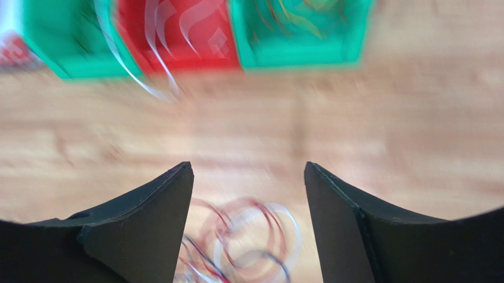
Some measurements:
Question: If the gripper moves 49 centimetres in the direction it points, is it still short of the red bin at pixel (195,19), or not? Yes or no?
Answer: No.

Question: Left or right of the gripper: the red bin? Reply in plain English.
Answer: Left, that's it.

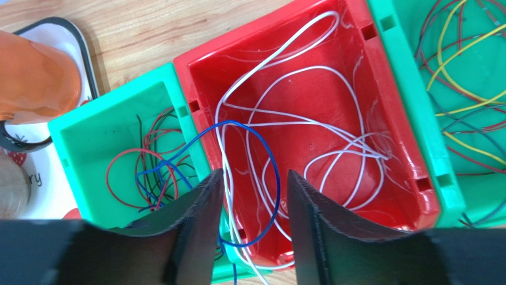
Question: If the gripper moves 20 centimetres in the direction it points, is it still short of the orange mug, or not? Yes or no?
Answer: No.

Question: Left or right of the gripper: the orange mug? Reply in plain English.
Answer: Left, that's it.

